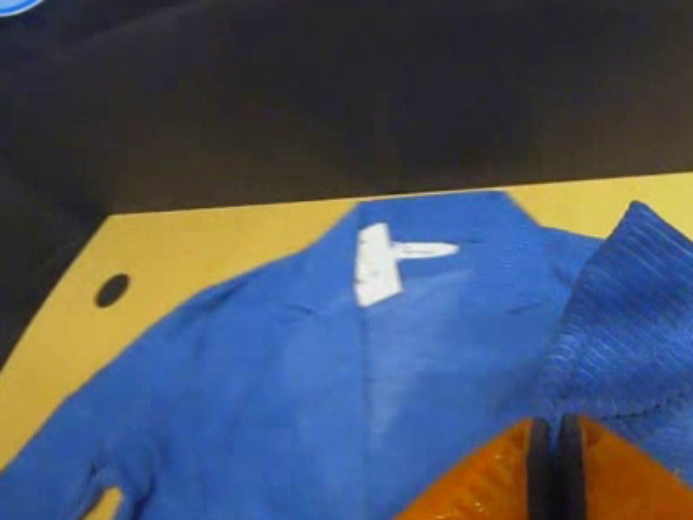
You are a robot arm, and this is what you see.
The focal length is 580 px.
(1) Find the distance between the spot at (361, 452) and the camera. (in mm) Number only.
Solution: 322
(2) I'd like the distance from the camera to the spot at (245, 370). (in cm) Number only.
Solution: 42
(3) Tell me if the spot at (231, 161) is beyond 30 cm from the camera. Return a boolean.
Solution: true
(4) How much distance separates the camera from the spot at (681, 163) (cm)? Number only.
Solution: 38
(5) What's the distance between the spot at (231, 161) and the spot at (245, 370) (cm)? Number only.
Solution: 24
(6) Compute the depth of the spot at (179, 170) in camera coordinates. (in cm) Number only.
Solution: 60
